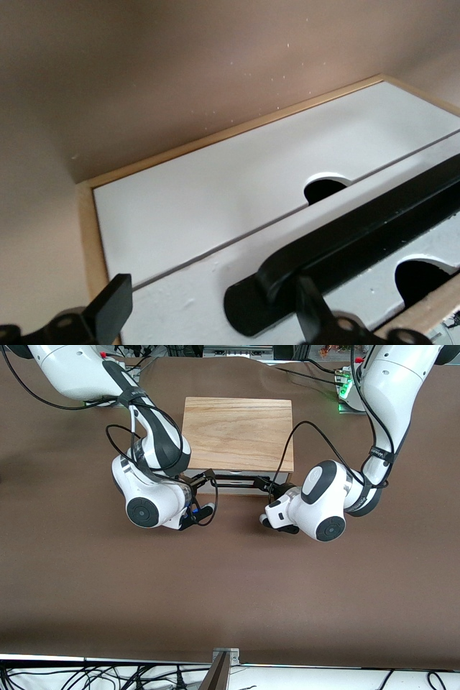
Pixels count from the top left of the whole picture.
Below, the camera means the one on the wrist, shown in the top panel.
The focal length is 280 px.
Prompt: To line the hand up with the handle at column 345, row 259, how far left or right, and how far up or down? No need to be exact.
Response: 76 mm right; 14 mm up.

Prompt: Am I supposed to move up or down in my camera frame to point at the round notch at column 325, row 190?
Response: Up.

Prompt: Robot self-check: advance 84 mm in gripper direction; still short of the round notch at column 325, row 190?
Response: No.

